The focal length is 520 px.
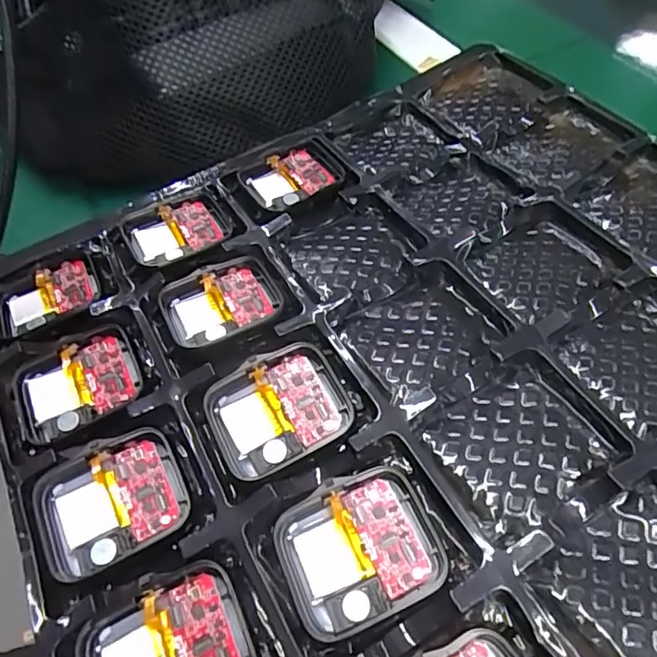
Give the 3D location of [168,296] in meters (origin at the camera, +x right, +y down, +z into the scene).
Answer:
(-0.061, -0.012, 0.200)

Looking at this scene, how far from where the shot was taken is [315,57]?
303mm

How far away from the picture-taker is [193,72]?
0.276 metres

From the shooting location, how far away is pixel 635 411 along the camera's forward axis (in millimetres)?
165

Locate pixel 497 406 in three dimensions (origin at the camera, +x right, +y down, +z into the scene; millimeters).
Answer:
(55, 26, 171)

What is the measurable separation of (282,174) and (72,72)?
14.1cm

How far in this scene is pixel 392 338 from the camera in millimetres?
186

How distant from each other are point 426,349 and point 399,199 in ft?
0.261

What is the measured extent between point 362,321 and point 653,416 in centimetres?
9.8

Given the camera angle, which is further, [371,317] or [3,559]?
[3,559]

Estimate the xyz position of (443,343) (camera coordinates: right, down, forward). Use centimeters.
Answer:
(4.0, 0.5, 18.3)

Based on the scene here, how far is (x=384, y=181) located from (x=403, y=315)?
0.072 meters

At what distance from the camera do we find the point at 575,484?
155mm

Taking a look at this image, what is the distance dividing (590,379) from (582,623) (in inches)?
2.91

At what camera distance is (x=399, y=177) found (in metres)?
0.235

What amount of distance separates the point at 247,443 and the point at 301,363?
0.031m

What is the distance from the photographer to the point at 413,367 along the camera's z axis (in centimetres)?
17.9

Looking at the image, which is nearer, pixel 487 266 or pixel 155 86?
pixel 487 266

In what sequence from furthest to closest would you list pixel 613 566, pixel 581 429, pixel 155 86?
pixel 155 86 → pixel 581 429 → pixel 613 566

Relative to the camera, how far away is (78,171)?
301 mm

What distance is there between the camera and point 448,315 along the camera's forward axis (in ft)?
0.628

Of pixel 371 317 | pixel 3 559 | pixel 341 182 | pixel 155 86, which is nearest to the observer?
pixel 371 317

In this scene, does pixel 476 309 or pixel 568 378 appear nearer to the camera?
pixel 568 378
